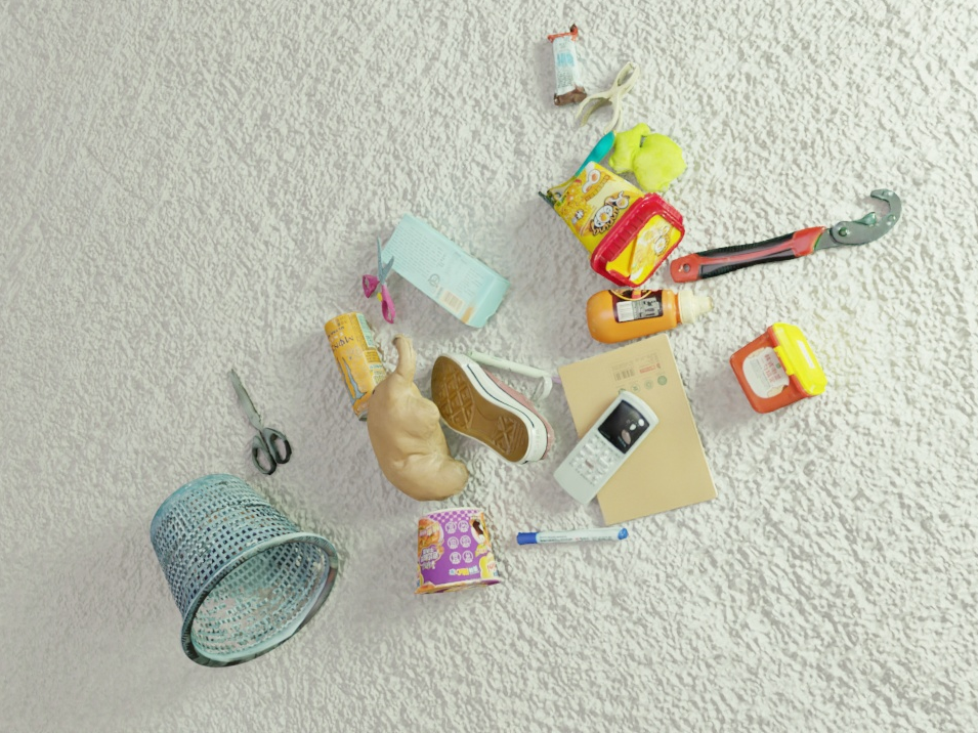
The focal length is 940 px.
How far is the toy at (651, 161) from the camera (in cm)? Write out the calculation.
Edges: (614, 135), (679, 177)
True size ≈ 9.5 cm
Size in pixels = √((679 - 614)² + (177 - 135)²) = 77 px
Distance from the camera = focal length · true size / size in pixels = 940 · 9.5 / 77 = 116.0 cm
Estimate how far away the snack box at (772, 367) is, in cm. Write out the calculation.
Edges: (774, 323), (811, 397)
True size ≈ 9.4 cm
Size in pixels = √((811 - 774)² + (397 - 323)²) = 83 px
Distance from the camera = focal length · true size / size in pixels = 940 · 9.4 / 83 = 106.5 cm
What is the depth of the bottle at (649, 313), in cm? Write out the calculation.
Edges: (586, 315), (711, 310)
True size ≈ 15.2 cm
Size in pixels = √((711 - 586)² + (315 - 310)²) = 125 px
Distance from the camera = focal length · true size / size in pixels = 940 · 15.2 / 125 = 114.3 cm
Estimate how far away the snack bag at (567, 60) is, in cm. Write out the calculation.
Edges: (562, 32), (571, 104)
True size ≈ 9.4 cm
Size in pixels = √((571 - 562)² + (104 - 32)²) = 73 px
Distance from the camera = focal length · true size / size in pixels = 940 · 9.4 / 73 = 121.0 cm
